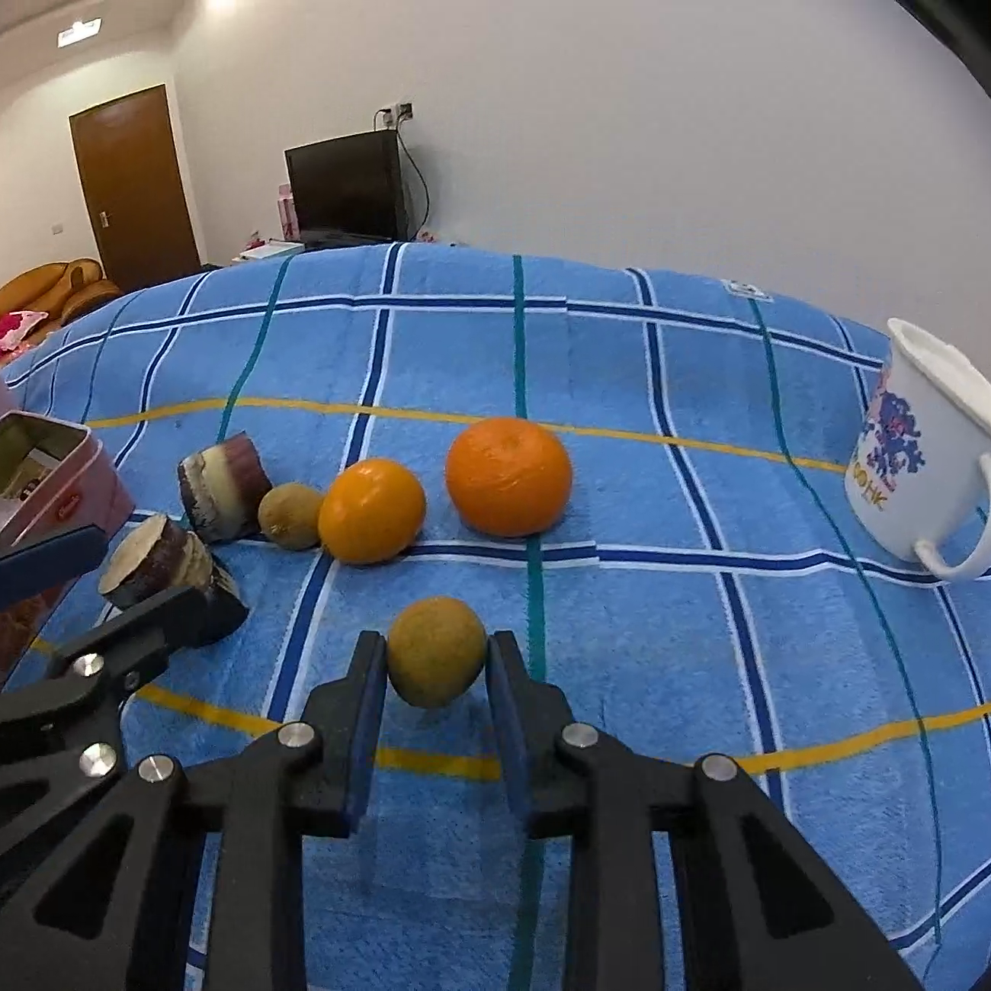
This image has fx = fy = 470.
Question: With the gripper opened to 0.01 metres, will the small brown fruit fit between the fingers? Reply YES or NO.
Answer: NO.

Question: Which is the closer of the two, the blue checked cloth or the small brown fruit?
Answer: small brown fruit

